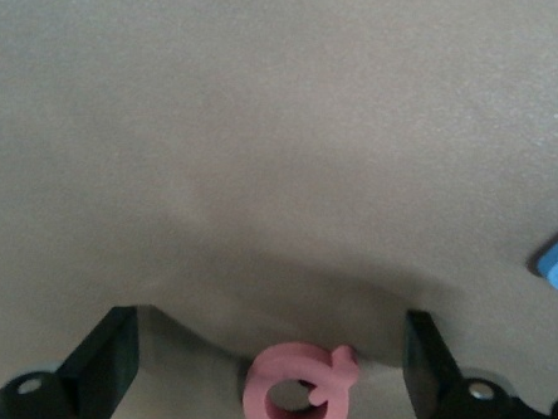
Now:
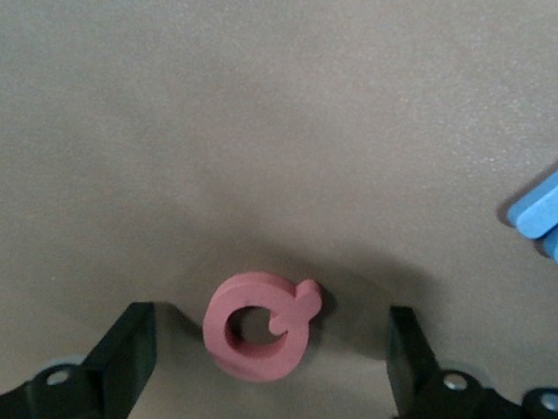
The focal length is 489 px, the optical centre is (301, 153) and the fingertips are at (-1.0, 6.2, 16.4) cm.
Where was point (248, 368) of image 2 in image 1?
out of view
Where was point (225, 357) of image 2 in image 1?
out of view
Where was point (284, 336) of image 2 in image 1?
[324, 406]
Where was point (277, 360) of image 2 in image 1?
out of view
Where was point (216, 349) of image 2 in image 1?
out of view
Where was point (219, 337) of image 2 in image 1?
[260, 412]
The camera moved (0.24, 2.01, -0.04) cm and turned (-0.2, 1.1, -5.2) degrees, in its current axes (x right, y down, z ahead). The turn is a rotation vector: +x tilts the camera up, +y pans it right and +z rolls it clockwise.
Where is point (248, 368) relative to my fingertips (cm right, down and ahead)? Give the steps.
Match in image 1: out of view, so can't triangulate
Depth ≈ 14.7 cm
Right of the camera = (x − centre x) × depth / focal length = (248 − 301) × 14.7 / 489 = -1.6 cm
Down from the camera = (y − centre y) × depth / focal length = (368 − 153) × 14.7 / 489 = 6.5 cm
From the fingertips = (right, down, depth) − fingertips = (-1.6, 6.5, 14.7) − (-1.0, 6.2, 16.4) = (-0.6, 0.3, -1.7) cm
Between the fingers? yes
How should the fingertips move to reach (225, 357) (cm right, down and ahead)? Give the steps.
Match in image 1: out of view, so can't triangulate
Depth ≈ 14.6 cm
Right of the camera = (x − centre x) × depth / focal length = (225 − 301) × 14.6 / 489 = -2.3 cm
Down from the camera = (y − centre y) × depth / focal length = (357 − 153) × 14.6 / 489 = 6.1 cm
From the fingertips = (right, down, depth) − fingertips = (-2.3, 6.1, 14.6) − (-1.0, 6.2, 16.4) = (-1.3, -0.1, -1.8) cm
Between the fingers? yes
